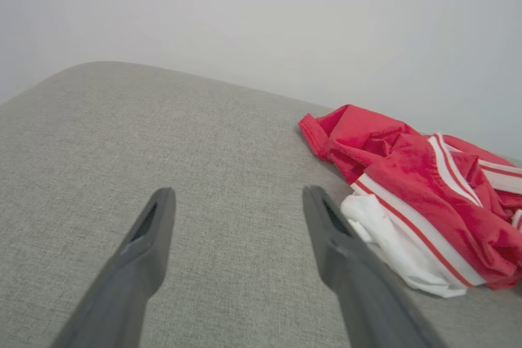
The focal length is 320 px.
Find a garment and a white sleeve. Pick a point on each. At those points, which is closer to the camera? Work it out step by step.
Garment: pixel (491, 223), depth ≈ 20.1 cm
White sleeve: pixel (387, 240), depth ≈ 22.4 cm
Compare the depths: 20.1 < 22.4
Answer: garment
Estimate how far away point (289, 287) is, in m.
0.22
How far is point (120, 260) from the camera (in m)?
0.07
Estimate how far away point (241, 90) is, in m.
0.46
